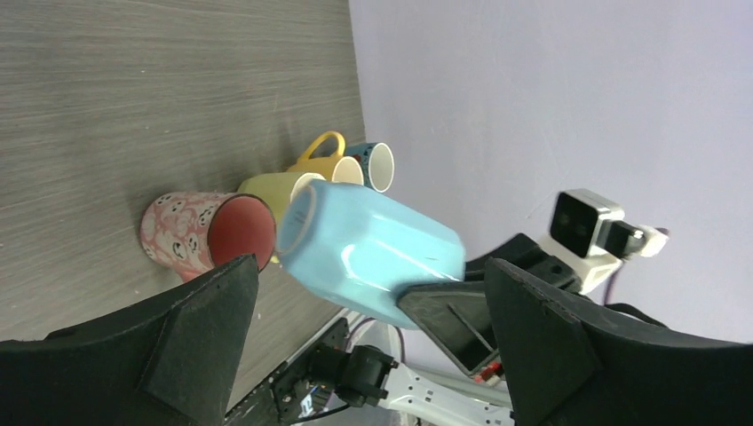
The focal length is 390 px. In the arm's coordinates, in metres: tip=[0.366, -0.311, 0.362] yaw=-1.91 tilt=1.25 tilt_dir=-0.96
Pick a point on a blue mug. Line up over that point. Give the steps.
Blue mug: at (361, 248)
Going straight down, the gripper lands at: (19, 238)
Error right in the picture ≈ 0.059 m
Error up in the picture ≈ -0.002 m
Picture right, in the arm's axes = (cos(yaw), sin(yaw)) = (cos(-1.91), sin(-1.91)) = (-0.333, -0.943)
Picture up, in the arm's axes = (-sin(yaw), cos(yaw)) = (0.943, -0.333)
Move = error right * picture right + error up * picture up = 0.059 * (-0.333, -0.943) + (-0.002) * (0.943, -0.333) = (-0.022, -0.055) m
Target = tip + move = (0.366, -0.311) + (-0.022, -0.055) = (0.344, -0.366) m
Distance to move = sqrt((-0.022)^2 + (-0.055)^2) = 0.059 m
Lined up already (within 0.02 m)? 0.059 >= 0.02, so no
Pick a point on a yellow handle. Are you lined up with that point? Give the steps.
Yellow handle: at (330, 133)
Going straight down, the gripper lands at: (19, 238)
Error right in the picture ≈ 0.322 m
Error up in the picture ≈ 0.139 m
Picture right, in the arm's axes = (cos(yaw), sin(yaw)) = (cos(-1.91), sin(-1.91)) = (-0.333, -0.943)
Picture up, in the arm's axes = (-sin(yaw), cos(yaw)) = (0.943, -0.333)
Move = error right * picture right + error up * picture up = 0.322 * (-0.333, -0.943) + 0.139 * (0.943, -0.333) = (0.024, -0.350) m
Target = tip + move = (0.366, -0.311) + (0.024, -0.350) = (0.390, -0.661) m
Distance to move = sqrt(0.024^2 + (-0.350)^2) = 0.351 m
Lined up (within 0.02 m)? 0.351 >= 0.02, so no
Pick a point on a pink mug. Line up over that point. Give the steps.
Pink mug: at (205, 228)
Going straight down, the gripper lands at: (19, 238)
Error right in the picture ≈ 0.095 m
Error up in the picture ≈ 0.007 m
Picture right, in the arm's axes = (cos(yaw), sin(yaw)) = (cos(-1.91), sin(-1.91)) = (-0.333, -0.943)
Picture up, in the arm's axes = (-sin(yaw), cos(yaw)) = (0.943, -0.333)
Move = error right * picture right + error up * picture up = 0.095 * (-0.333, -0.943) + 0.007 * (0.943, -0.333) = (-0.025, -0.092) m
Target = tip + move = (0.366, -0.311) + (-0.025, -0.092) = (0.341, -0.403) m
Distance to move = sqrt((-0.025)^2 + (-0.092)^2) = 0.095 m
Lined up already (within 0.02 m)? 0.095 >= 0.02, so no
